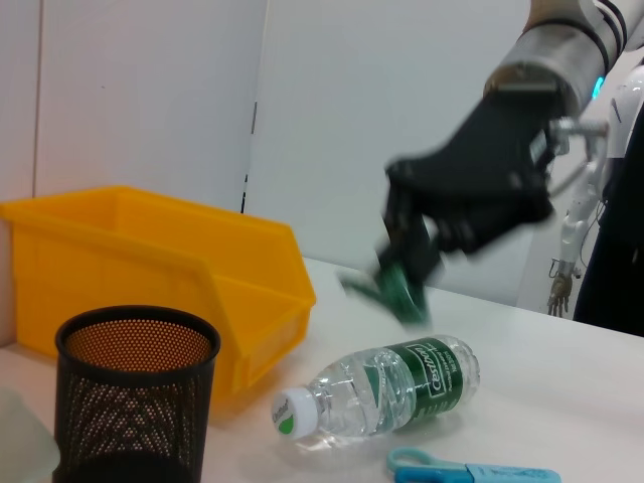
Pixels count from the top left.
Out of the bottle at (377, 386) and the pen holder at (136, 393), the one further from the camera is the bottle.
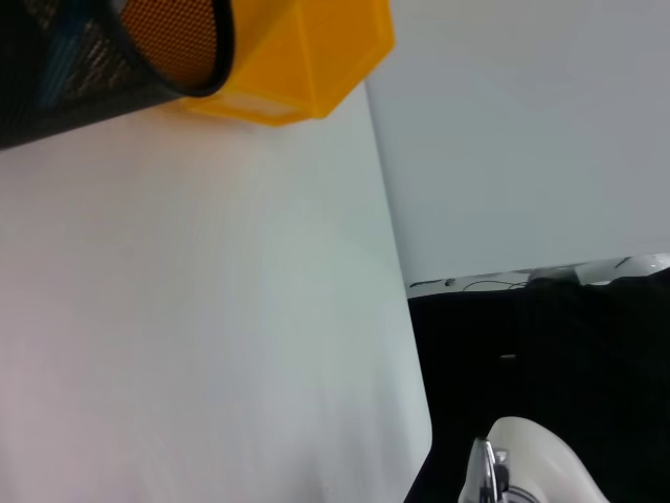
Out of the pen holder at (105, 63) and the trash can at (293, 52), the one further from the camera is the trash can.
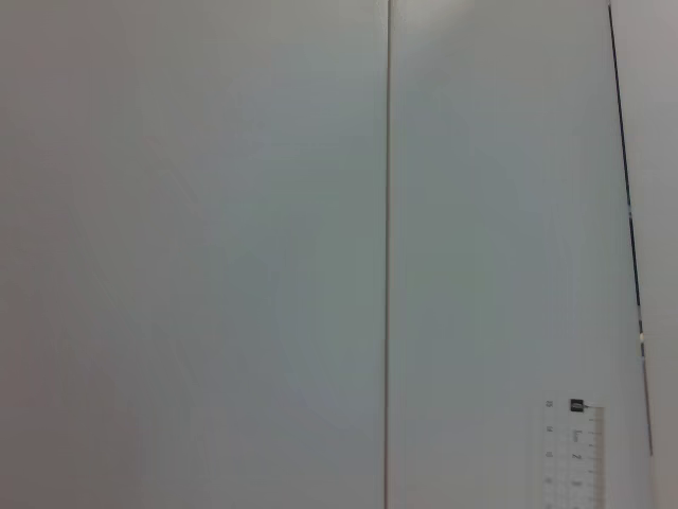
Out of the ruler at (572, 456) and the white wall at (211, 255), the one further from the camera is the ruler.
